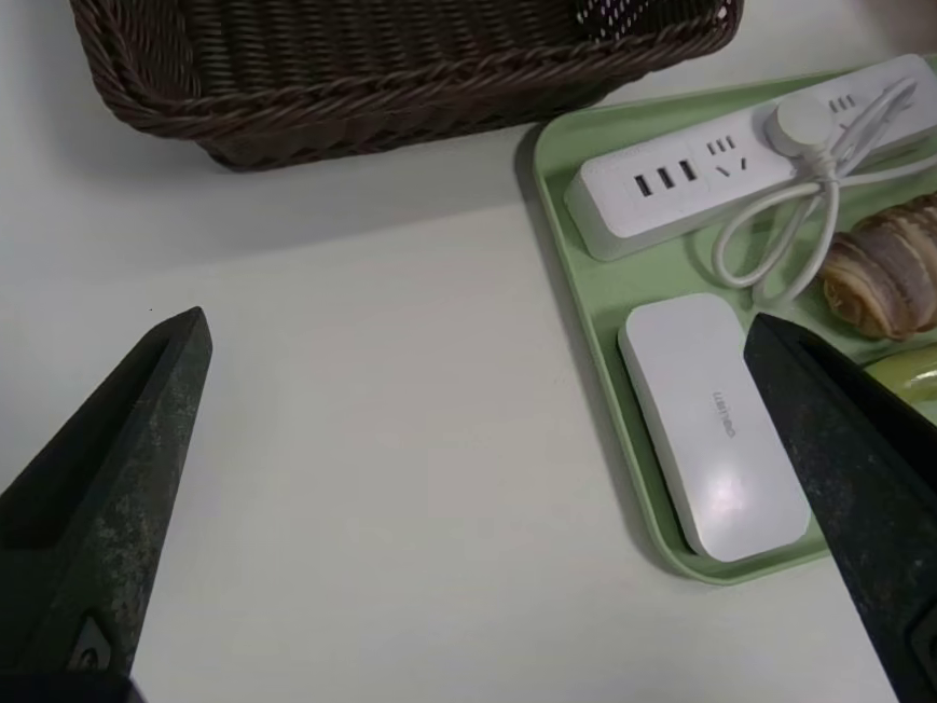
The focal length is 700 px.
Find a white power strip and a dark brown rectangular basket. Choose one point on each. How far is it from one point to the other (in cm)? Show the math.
White power strip: pixel (660, 188), depth ≈ 36.6 cm
Dark brown rectangular basket: pixel (286, 64), depth ≈ 39.2 cm
Difference in the image plane ≈ 21.7 cm
Depth difference = 39.2 - 36.6 = 2.6 cm
Distance = √(difference in the image plane² + depth difference²) = √(21.7² + 2.6²) = 21.9 cm
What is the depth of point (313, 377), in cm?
35.5
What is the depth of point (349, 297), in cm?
36.9
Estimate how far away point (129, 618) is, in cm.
8.6
